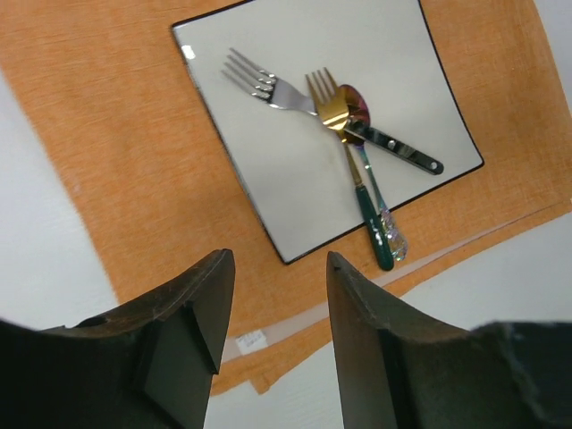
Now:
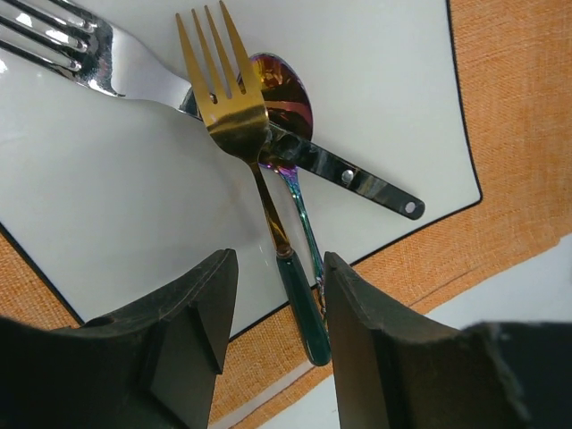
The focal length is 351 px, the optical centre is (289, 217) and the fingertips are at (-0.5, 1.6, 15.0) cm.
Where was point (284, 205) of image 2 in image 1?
[357, 161]
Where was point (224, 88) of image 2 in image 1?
[327, 99]
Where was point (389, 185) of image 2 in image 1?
[417, 151]
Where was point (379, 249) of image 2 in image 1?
[418, 196]
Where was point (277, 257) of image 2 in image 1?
[355, 187]
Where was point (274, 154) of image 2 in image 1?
[351, 131]
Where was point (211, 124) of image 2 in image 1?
[323, 113]
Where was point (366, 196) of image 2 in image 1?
[404, 156]
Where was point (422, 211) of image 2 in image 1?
[442, 169]
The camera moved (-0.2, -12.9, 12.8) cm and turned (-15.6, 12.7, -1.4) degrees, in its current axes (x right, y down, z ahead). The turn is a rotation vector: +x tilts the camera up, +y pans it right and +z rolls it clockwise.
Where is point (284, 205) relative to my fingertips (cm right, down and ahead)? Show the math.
Match in image 1: (357, 161)
Lens distortion: small
Corrected for the turn = (357, 161) rotated by (15.6, -12.7, 1.4) degrees = (283, 59)
Parallax in y = 59 − 205 = -146 px
Pixels from centre = 59 − 217 = -158 px
Depth = (focal length × move down − pixels from centre × move ahead) ÷ parallax = (351 × (-12.9) − (-158) × 12.8) ÷ (-146) = (-4527.9 − (-2022.4)) ÷ (-146) = -2505.5 ÷ (-146) = 17.2 cm
Right of the camera = (x − centre x) × depth ÷ focal length = (284 − 289) × 17.2 ÷ 351 = -0.2 cm
Down from the camera = (y − centre y) × depth ÷ focal length = (205 − 217) × 17.2 ÷ 351 = -0.6 cm
From the fingertips = (right, down, depth) − fingertips = (-0.2, -0.6, 17.2) − (-0.5, 1.6, 15.0) = (0.3, -2.2, 2.2) cm
Would the fingertips close on that exact spot? no
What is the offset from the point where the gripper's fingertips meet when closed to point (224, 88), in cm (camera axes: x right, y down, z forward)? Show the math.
Match in image 1: (327, 99)
Lens distortion: small
Corrected for the turn = (327, 99) rotated by (15.6, -12.7, 1.4) degrees = (253, -21)
Parallax in y = -21 − 88 = -109 px
Pixels from centre = -21 − 217 = -238 px
Depth = (focal length × move down − pixels from centre × move ahead) ÷ parallax = (351 × (-12.9) − (-238) × 12.8) ÷ (-109) = (-4527.9 − (-3046.4)) ÷ (-109) = -1481.5 ÷ (-109) = 13.6 cm
Right of the camera = (x − centre x) × depth ÷ focal length = (224 − 289) × 13.6 ÷ 351 = -2.5 cm
Down from the camera = (y − centre y) × depth ÷ focal length = (88 − 217) × 13.6 ÷ 351 = -5.0 cm
From the fingertips = (right, down, depth) − fingertips = (-2.5, -5.0, 13.6) − (-0.5, 1.6, 15.0) = (-2.0, -6.6, -1.4) cm
Would the fingertips close on that exact spot? no
